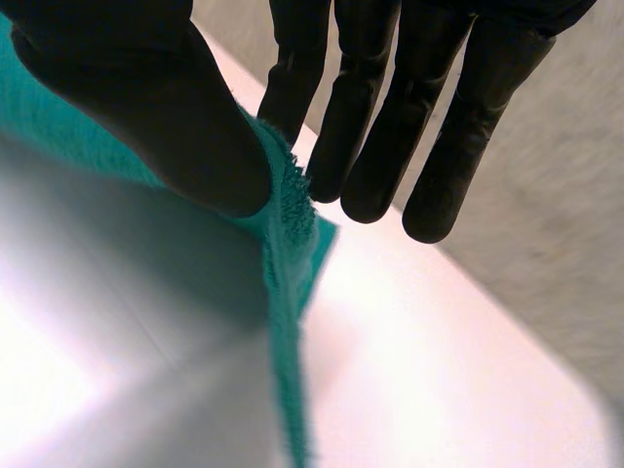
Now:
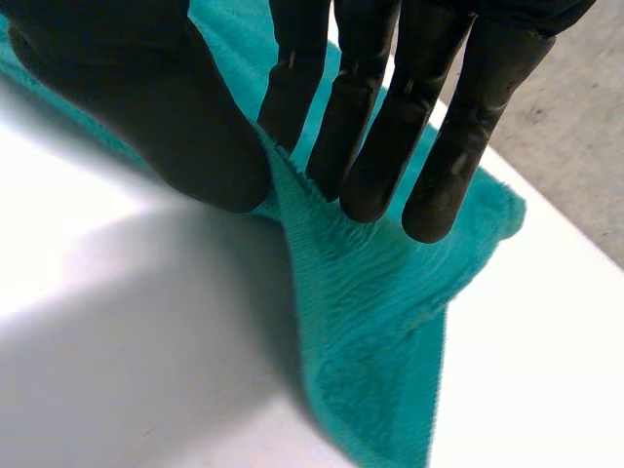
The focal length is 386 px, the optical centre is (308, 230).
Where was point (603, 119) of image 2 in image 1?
[480, 189]
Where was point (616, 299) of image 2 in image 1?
[495, 335]
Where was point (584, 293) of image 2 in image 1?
[465, 333]
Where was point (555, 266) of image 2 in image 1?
[442, 313]
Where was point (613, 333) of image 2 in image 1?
[485, 365]
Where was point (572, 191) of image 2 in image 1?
[466, 245]
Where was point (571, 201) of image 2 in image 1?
[466, 253]
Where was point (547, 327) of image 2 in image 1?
[424, 365]
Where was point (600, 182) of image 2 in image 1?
[484, 238]
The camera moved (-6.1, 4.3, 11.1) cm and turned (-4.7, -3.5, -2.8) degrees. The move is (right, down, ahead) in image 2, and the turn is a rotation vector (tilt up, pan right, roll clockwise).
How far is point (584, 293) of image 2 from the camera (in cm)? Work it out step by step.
Same point in image 1: (465, 333)
Lens distortion: small
Corrected for the turn = (465, 333) rotated by (4.7, 3.5, 2.8) degrees = (485, 310)
Shift in x = 485 - 584 = -99 px
Pixels from centre = 485 - 308 = 177 px
Depth = (focal length * move right - pixels from centre * move ahead) / shift = (386 * (-6.1) - 177 * 11.1) / (-99) = (-2354.6 - 1964.7) / (-99) = -4319.3 / (-99) = 43.6 cm
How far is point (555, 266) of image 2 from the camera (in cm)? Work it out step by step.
Same point in image 1: (442, 313)
Lens distortion: small
Corrected for the turn = (442, 313) rotated by (4.7, 3.5, 2.8) degrees = (463, 289)
Shift in x = 463 - 555 = -92 px
Pixels from centre = 463 - 308 = 155 px
Depth = (focal length * move right - pixels from centre * move ahead) / shift = (386 * (-6.1) - 155 * 11.1) / (-92) = (-2354.6 - 1720.5) / (-92) = -4075.1 / (-92) = 44.3 cm
